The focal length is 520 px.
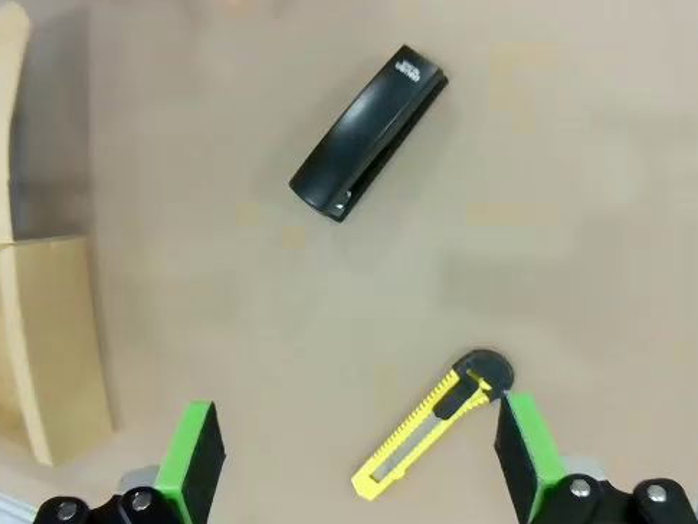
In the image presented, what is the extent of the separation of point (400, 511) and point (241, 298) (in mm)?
201

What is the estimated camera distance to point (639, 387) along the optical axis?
0.307 m

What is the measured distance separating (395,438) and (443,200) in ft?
0.546

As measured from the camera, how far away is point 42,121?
0.411 m

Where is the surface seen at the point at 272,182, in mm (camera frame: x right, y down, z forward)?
(-53, -55, 357)

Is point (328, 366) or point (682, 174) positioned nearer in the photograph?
point (682, 174)

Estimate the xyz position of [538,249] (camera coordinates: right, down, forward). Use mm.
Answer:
(120, -8, 315)

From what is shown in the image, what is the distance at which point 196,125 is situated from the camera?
367mm

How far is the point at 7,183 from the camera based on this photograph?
12.78 inches

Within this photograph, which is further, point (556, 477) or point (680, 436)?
point (680, 436)

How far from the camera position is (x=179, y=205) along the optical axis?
37.9 centimetres

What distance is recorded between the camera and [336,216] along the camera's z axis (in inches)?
13.22

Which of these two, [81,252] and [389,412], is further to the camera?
[81,252]

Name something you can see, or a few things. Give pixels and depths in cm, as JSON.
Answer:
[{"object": "yellow utility knife", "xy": [431, 429], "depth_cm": 34.2}, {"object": "black stapler", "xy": [367, 136], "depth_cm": 29.3}]

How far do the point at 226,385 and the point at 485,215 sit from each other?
23.0 cm

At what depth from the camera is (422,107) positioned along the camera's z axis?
12.28 inches

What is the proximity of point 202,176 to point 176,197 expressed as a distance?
2.8 cm

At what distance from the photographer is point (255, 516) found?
0.398 m
